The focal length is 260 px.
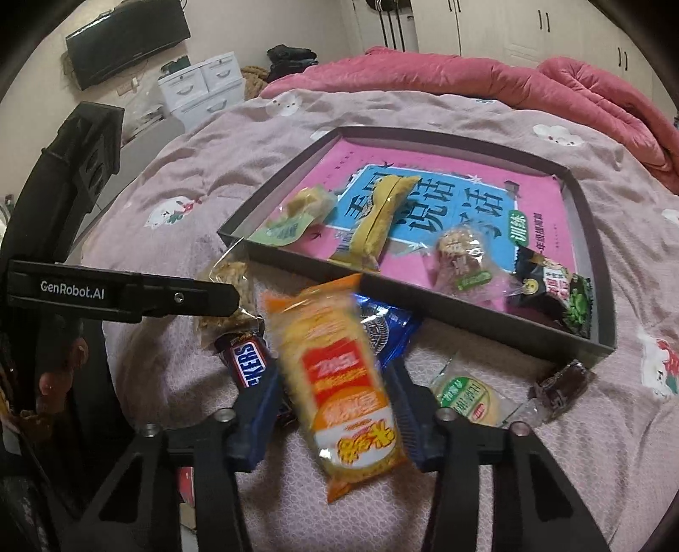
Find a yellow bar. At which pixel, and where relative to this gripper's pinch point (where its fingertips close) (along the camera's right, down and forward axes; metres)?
(378, 225), offset (0.027, -0.085, 0.041)

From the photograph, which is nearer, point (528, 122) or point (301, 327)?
point (301, 327)

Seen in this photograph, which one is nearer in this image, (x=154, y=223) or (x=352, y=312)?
(x=352, y=312)

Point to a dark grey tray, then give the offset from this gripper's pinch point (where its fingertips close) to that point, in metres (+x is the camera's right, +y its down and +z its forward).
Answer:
[467,323], offset (0.073, -0.022, 0.004)

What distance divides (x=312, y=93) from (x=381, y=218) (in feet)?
1.572

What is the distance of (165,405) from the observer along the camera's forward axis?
6.03 inches

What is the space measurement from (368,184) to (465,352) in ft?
0.623

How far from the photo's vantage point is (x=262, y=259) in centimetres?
19.3

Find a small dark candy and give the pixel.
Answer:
(560, 382)

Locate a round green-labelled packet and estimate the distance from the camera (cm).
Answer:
[467,397], 10.7 cm

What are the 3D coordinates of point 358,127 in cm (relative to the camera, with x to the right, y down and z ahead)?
(2.8, -21.9, 28.5)

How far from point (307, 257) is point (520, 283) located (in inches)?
5.19

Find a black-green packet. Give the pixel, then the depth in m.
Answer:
[556, 293], 0.110 m

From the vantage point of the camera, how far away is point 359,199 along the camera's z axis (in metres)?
0.234

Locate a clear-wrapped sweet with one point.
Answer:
[463, 259]

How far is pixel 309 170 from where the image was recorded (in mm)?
278

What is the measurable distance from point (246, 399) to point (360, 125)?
0.409 metres

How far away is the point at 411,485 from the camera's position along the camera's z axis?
100mm

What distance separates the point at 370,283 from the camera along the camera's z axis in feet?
0.480

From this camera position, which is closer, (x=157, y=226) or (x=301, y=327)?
(x=301, y=327)

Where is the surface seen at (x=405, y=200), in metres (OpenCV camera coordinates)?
(0.062, -0.088, 0.220)

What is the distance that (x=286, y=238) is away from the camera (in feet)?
0.627

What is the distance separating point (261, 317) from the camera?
171mm
